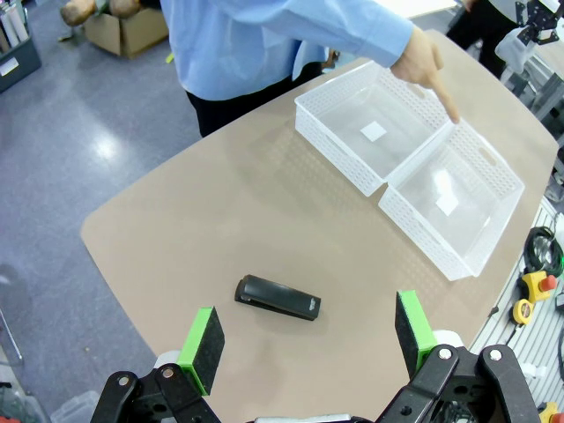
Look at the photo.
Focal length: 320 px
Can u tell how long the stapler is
Roughly 117 millimetres.
